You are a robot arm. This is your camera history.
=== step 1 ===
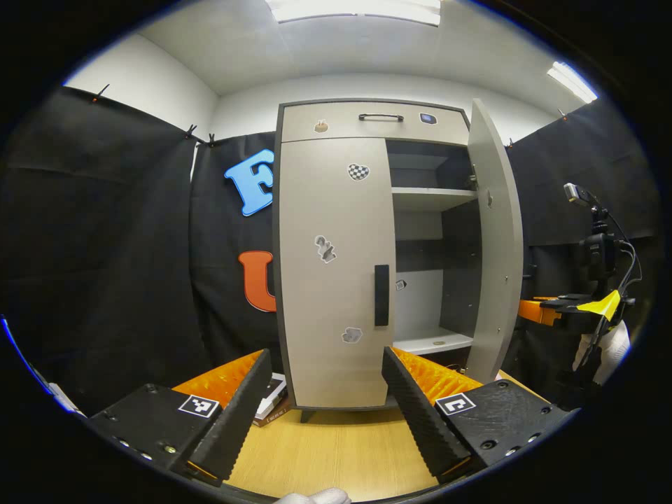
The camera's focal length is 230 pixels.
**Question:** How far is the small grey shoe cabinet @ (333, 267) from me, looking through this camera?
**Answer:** 465 mm.

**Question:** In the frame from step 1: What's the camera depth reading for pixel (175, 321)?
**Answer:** 736 mm.

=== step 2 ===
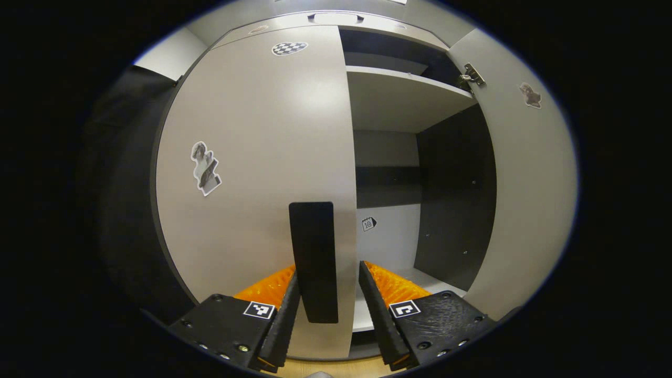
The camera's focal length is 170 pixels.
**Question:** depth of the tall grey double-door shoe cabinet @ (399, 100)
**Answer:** 239 mm.

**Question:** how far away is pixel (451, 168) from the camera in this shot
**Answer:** 290 mm.

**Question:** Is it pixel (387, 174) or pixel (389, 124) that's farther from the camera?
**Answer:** Pixel (387, 174).

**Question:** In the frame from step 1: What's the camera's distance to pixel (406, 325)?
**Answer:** 744 mm.

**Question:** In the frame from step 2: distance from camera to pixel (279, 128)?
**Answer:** 142 mm.

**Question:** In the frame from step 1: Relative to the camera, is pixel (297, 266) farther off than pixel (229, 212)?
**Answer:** Nope.

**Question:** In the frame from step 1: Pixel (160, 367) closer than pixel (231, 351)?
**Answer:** Yep.

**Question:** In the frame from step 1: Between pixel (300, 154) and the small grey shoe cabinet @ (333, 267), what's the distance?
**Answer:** 302 mm.

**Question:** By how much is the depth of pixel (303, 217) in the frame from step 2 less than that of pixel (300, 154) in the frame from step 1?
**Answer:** 349 mm.

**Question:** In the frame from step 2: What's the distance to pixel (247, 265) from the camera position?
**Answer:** 143 mm.

